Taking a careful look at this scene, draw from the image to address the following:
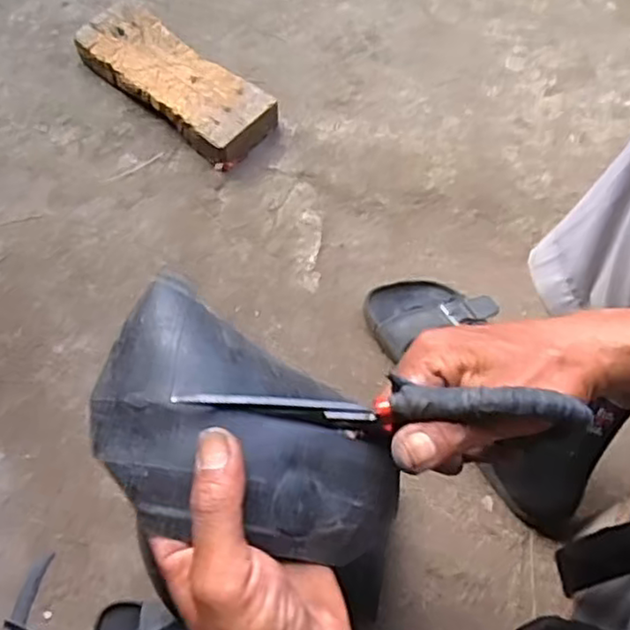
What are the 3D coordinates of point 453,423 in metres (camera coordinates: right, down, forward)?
(0.065, 0.051, 0.326)

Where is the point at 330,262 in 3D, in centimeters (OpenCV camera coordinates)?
(1.6, -6.5, 79.8)

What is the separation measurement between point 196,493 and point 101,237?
21.95 inches

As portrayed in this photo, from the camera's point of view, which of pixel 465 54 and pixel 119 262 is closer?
pixel 119 262

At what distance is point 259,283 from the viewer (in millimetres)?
775

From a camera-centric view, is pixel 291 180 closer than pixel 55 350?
No

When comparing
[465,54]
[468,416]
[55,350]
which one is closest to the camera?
[468,416]

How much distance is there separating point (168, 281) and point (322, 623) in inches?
7.44

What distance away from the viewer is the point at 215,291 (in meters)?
0.758

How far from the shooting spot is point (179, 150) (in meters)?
0.849

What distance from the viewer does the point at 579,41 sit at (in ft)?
3.108

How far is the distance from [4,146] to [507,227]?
661mm

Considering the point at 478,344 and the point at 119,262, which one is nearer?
the point at 478,344

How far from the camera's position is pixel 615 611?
0.536 meters

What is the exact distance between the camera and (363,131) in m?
0.866

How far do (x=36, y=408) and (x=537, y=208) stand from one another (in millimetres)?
637

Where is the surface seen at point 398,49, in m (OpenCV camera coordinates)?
(0.116, -0.378, 0.924)

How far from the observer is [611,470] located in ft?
2.321

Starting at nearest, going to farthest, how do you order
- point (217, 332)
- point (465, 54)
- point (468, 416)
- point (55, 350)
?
point (468, 416) → point (217, 332) → point (55, 350) → point (465, 54)

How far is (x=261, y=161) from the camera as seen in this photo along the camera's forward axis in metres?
0.841

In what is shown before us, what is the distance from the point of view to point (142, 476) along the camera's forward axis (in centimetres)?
33.0

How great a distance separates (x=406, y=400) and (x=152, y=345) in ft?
0.439

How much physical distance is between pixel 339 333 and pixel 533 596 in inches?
12.40
